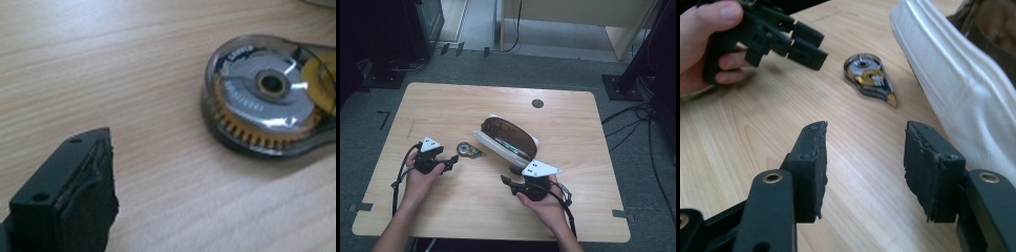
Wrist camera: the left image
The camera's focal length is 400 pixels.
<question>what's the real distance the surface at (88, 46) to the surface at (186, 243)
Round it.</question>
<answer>Approx. 9 centimeters</answer>
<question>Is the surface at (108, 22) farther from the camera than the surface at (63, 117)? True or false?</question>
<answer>True</answer>
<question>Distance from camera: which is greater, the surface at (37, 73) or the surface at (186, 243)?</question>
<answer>The surface at (37, 73)</answer>
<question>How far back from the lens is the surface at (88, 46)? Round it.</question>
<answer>Approx. 16 centimeters</answer>
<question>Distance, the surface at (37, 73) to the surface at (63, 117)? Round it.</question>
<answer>Approx. 2 centimeters</answer>
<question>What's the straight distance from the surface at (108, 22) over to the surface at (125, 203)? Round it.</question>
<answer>Approx. 8 centimeters</answer>
